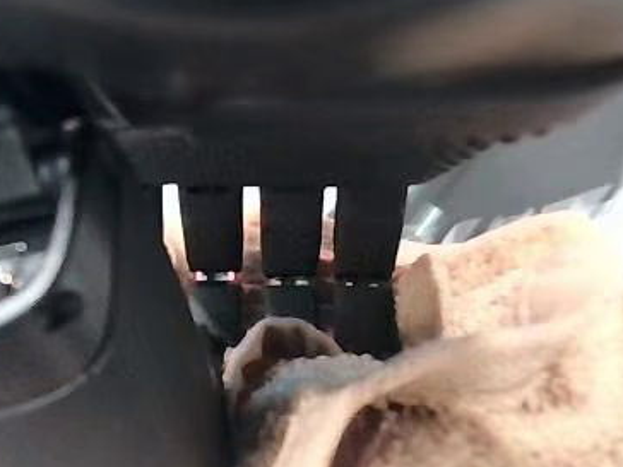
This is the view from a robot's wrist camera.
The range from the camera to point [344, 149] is 2.9 in.
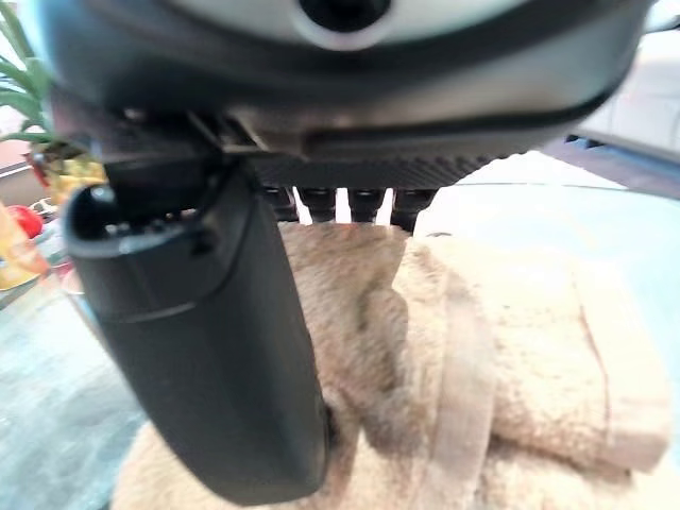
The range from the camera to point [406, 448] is 4.0 in.
